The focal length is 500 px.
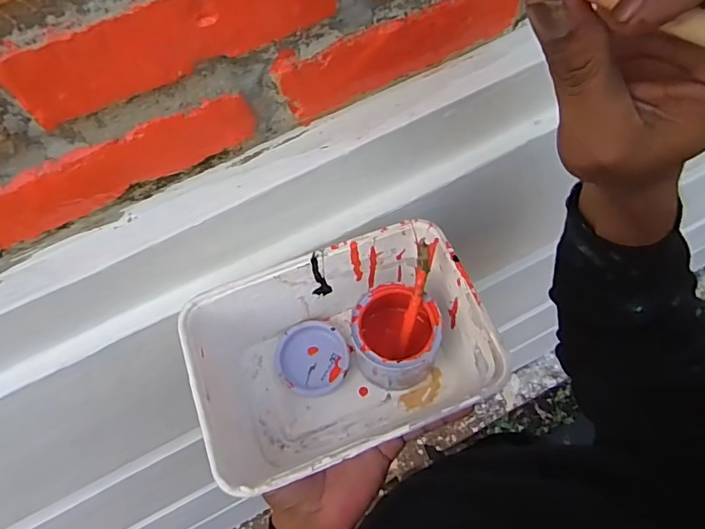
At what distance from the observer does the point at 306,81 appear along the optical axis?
0.284 m

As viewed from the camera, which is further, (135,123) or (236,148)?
(236,148)

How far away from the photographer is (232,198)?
0.306 metres

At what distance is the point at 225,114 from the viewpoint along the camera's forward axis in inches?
10.87

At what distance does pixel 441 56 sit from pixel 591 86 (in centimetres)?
15.6

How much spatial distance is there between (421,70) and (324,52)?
0.252ft

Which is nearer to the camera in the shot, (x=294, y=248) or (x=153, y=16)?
(x=153, y=16)

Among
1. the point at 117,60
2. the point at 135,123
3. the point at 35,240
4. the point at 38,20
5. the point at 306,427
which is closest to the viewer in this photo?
the point at 38,20

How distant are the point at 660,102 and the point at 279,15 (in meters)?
0.176

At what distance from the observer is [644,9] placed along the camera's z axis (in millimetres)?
145

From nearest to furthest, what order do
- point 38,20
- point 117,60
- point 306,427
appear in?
point 38,20 → point 117,60 → point 306,427

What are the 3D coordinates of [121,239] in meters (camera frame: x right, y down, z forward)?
(-0.139, -0.015, 0.298)

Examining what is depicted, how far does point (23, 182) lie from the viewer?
0.826 ft

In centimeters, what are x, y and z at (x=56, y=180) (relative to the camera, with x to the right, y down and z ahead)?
(-15.5, -4.4, 25.9)

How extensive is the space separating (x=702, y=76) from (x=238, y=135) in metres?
0.223

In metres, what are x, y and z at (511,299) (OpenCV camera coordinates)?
(0.275, 0.060, 0.857)

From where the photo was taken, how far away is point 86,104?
0.783 feet

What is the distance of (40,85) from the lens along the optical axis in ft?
0.731

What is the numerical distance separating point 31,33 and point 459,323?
0.269 meters

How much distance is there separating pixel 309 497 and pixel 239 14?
302 mm

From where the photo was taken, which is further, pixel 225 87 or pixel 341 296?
pixel 341 296

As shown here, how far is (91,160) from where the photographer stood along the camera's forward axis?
26.0 centimetres

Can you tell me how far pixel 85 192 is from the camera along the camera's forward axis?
0.274 metres
